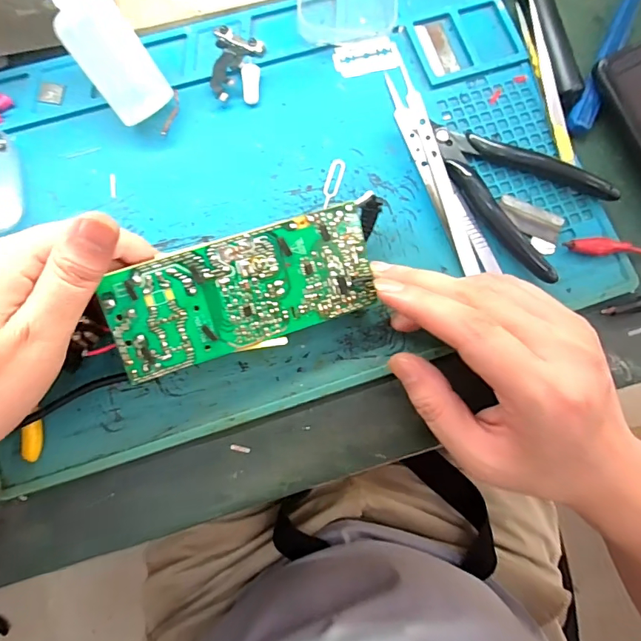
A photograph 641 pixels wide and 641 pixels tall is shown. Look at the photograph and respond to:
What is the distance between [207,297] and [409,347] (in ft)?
0.386

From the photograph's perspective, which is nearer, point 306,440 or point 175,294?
point 175,294

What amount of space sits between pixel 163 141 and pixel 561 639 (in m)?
0.546

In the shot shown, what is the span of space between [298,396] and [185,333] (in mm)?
74

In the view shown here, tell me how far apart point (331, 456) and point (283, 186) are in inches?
6.23

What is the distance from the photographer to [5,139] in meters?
0.241

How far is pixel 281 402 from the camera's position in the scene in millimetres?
251

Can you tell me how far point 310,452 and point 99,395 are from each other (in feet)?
0.393

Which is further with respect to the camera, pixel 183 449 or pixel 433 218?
pixel 433 218

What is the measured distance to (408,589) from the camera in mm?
351

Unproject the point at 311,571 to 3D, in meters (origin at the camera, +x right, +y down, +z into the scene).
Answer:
(-0.010, 0.201, 0.386)

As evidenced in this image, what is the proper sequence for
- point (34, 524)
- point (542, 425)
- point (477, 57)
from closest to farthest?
point (542, 425), point (34, 524), point (477, 57)

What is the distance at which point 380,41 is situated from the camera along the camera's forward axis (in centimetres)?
28.2

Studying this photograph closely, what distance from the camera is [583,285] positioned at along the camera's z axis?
280 millimetres

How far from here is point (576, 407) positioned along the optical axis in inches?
7.75

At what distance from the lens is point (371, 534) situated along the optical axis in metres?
0.432

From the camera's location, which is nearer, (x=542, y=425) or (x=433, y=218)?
(x=542, y=425)

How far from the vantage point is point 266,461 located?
24.8 centimetres

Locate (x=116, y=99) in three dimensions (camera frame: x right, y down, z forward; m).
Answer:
(-0.118, -0.128, 0.233)

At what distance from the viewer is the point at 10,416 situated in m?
0.170

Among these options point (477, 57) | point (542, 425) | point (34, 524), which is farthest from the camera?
point (477, 57)

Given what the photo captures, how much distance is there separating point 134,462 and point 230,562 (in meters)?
0.221

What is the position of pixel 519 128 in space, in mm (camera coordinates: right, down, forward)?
(126, -124, 288)
